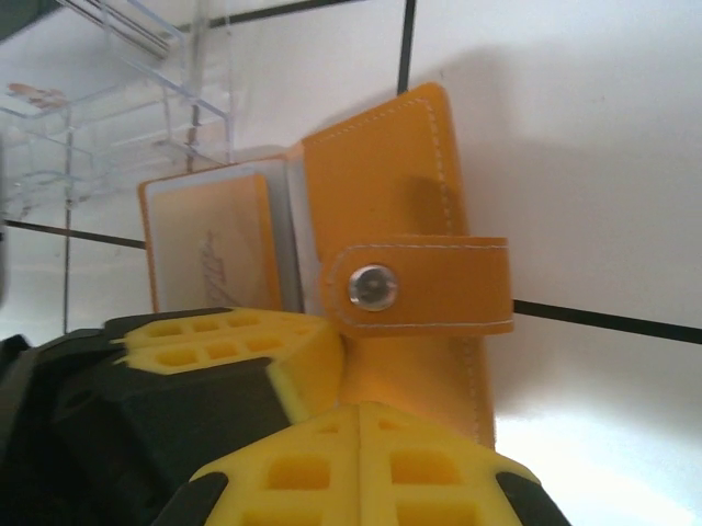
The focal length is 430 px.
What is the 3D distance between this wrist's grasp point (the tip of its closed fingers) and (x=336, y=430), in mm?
17

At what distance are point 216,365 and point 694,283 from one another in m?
0.122

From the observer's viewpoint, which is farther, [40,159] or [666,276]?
[40,159]

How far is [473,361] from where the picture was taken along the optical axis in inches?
4.28

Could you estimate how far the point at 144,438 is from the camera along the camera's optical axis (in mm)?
91

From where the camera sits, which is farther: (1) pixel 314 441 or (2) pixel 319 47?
(2) pixel 319 47

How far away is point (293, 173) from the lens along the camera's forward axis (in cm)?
15.8

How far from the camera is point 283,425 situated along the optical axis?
0.344 feet

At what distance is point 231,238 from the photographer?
165 mm

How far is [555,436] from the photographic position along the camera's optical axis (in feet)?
0.414

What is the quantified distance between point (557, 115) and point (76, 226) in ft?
0.803

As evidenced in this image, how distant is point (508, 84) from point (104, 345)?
13.6 centimetres

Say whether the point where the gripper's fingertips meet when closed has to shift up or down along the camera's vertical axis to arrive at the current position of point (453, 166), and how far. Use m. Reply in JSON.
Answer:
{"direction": "up", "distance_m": 0.059}

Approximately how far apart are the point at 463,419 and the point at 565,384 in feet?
0.115

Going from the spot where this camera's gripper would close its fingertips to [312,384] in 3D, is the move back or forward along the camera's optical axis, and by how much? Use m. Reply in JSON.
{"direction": "forward", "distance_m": 0.024}

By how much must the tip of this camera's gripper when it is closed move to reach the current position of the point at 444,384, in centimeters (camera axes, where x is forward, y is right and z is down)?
(2.2, 2.3, -0.4)

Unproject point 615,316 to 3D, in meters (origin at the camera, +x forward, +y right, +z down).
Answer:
(0.118, 0.073, 0.013)

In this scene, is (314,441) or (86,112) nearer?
(314,441)

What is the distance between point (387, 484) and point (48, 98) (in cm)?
22.4

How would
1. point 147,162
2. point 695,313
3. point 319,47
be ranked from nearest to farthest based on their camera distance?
point 695,313 < point 319,47 < point 147,162

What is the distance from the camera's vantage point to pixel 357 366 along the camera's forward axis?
5.17 inches

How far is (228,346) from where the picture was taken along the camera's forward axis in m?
0.119

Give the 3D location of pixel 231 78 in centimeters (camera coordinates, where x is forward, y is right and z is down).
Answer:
(18.0, -5.0, -7.9)

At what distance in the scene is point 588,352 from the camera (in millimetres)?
121

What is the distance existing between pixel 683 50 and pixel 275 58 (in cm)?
13.1

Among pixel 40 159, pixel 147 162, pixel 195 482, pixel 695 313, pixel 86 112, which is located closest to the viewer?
pixel 195 482

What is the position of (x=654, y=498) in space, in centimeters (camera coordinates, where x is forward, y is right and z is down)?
(11.5, 8.1, 6.2)
